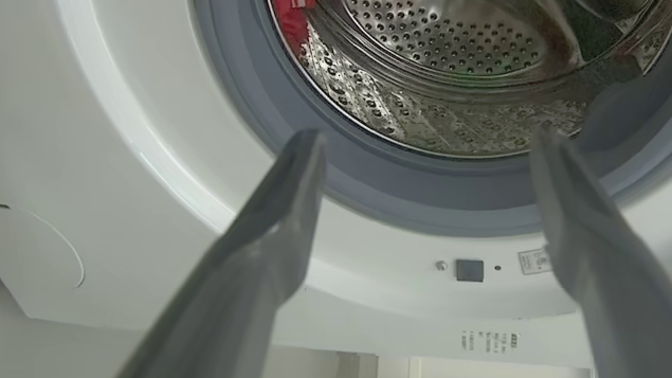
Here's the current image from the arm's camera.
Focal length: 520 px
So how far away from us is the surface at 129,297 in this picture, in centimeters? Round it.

54

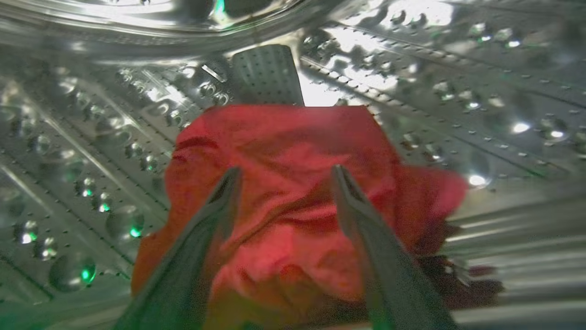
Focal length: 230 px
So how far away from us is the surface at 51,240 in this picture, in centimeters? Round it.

16

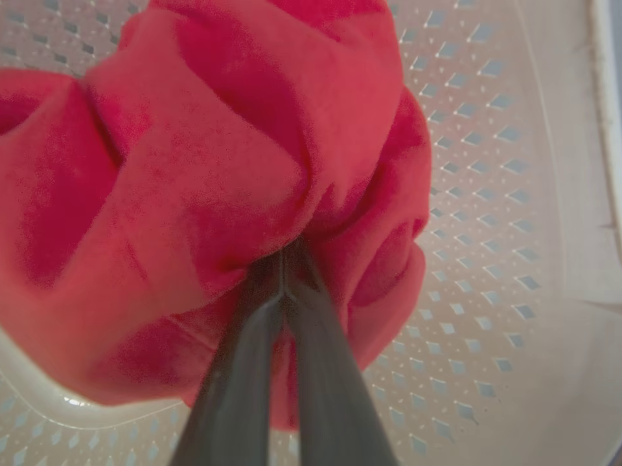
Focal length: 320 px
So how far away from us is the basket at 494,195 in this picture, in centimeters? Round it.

16

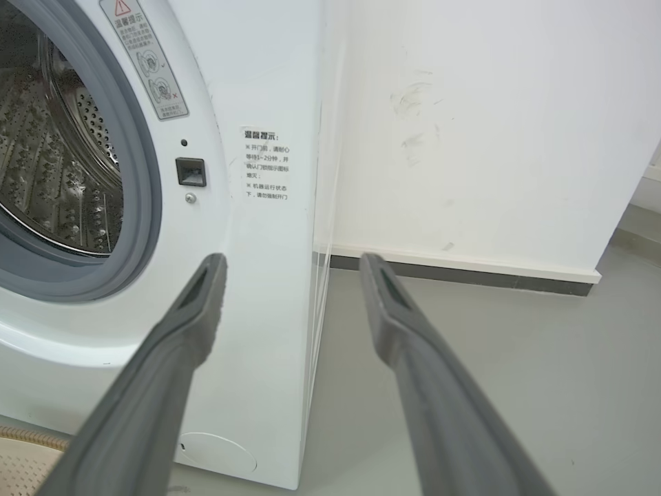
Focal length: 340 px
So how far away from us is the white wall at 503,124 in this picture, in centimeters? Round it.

77

